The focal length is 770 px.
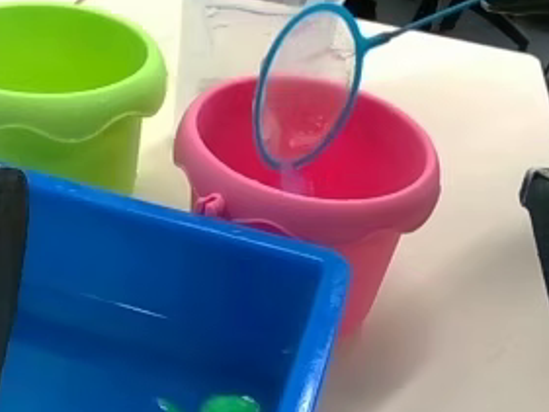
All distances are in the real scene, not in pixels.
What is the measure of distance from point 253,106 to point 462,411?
168mm

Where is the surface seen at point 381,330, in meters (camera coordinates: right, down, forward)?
(0.050, 0.059, 0.365)

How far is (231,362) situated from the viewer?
0.309 meters

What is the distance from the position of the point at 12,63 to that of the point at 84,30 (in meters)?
0.042

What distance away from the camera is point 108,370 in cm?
30.6

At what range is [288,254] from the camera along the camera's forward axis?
28.8 cm

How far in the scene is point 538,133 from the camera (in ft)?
1.887

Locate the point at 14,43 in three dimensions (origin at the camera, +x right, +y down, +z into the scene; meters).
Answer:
(-0.135, -0.084, 0.393)

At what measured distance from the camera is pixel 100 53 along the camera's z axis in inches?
15.63

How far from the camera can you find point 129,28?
38.5cm

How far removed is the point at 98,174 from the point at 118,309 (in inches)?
2.82

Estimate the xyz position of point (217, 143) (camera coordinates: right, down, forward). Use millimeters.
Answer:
(-27, -29, 354)

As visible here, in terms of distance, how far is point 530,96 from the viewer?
63.7 centimetres

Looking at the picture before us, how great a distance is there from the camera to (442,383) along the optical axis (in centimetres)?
34.4

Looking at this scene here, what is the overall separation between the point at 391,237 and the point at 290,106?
0.085 m

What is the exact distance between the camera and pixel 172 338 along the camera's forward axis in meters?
0.313
